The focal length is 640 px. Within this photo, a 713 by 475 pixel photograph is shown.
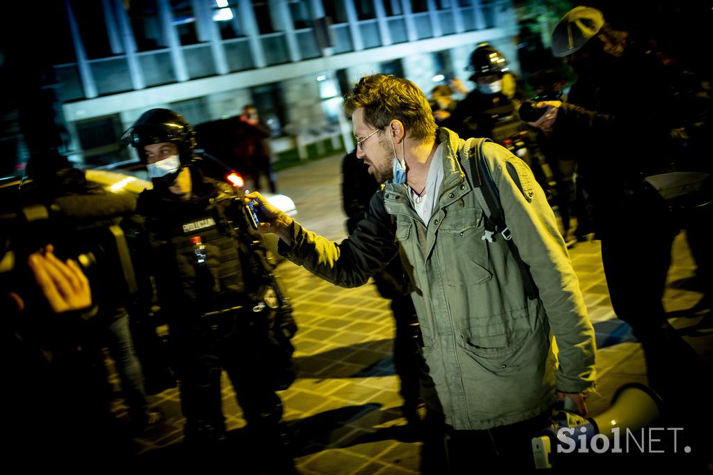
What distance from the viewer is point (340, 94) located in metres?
31.6

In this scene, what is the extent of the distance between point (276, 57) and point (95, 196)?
24.9 meters

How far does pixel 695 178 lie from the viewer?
3727 millimetres

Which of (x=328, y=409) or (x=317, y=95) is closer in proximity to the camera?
(x=328, y=409)

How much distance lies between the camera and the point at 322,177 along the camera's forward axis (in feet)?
66.3

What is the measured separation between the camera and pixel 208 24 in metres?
27.4

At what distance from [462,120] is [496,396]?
3.76 meters

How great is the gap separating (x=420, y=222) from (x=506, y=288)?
426mm

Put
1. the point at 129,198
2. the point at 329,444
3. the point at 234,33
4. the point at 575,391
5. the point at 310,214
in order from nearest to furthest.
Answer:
the point at 575,391, the point at 329,444, the point at 129,198, the point at 310,214, the point at 234,33

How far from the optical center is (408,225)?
2.59 m

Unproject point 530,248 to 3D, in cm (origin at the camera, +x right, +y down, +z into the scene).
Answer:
(63, 4, 231)

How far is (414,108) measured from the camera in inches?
102

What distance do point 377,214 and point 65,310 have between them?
239cm

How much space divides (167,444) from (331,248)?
279 cm

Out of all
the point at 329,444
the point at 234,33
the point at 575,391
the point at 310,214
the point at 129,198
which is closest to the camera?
the point at 575,391

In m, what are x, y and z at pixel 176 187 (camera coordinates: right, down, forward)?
(-1.11, -0.31, 3.94)

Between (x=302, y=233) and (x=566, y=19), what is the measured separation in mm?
2274

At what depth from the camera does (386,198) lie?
8.72ft

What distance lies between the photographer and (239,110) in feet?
92.0

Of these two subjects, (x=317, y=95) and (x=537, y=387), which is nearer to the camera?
(x=537, y=387)

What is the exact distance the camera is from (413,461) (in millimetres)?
3971

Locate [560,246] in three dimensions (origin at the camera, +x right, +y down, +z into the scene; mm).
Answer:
(755, 35, 2361)

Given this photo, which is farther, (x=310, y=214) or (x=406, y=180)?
(x=310, y=214)
